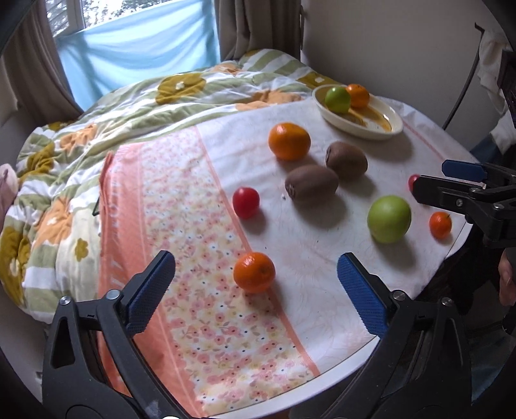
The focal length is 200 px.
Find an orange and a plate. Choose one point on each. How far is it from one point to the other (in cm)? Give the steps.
Orange: at (253, 271), depth ~ 15.3 cm
Plate: at (379, 122), depth ~ 33.7 cm
Difference across the image ~ 33.5 cm
Depth difference = 33.7 - 15.3 = 18.4 cm
Distance = sqrt(difference across the image**2 + depth difference**2) = sqrt(33.5**2 + 18.4**2) = 38.2 cm
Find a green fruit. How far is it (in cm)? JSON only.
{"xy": [389, 217], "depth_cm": 16.5}
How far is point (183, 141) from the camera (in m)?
0.305
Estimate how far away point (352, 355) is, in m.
0.120
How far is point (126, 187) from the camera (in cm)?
24.8
